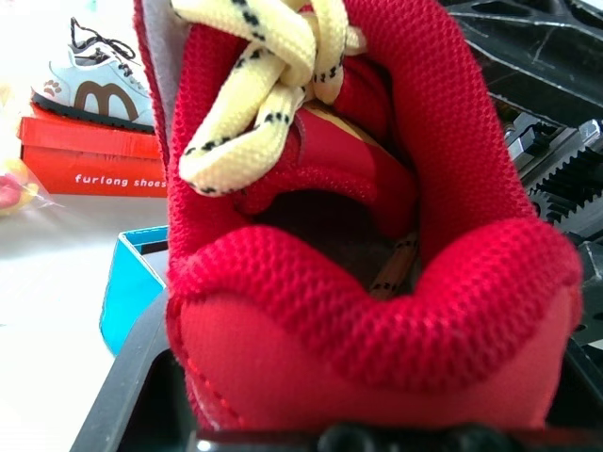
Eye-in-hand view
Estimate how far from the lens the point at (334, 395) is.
4.9 cm
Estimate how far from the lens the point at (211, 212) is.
5.9 cm
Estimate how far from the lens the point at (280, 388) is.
5.1 cm
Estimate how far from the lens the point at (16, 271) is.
29.9 cm
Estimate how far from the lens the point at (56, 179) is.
39.5 cm
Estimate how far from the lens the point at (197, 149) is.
5.5 cm
